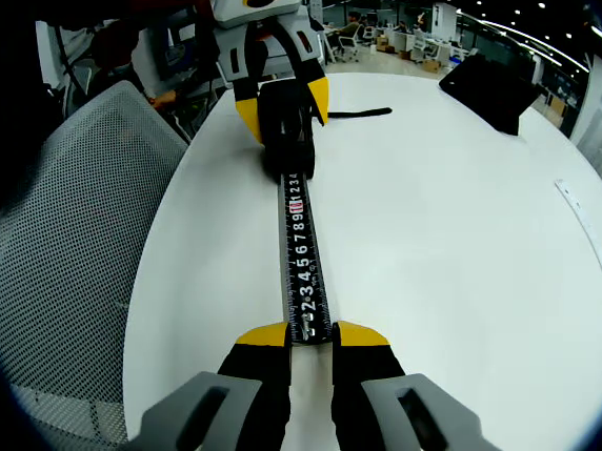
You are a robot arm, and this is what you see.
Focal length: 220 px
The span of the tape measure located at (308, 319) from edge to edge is 2.2cm.
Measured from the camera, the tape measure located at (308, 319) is 11.5cm away.
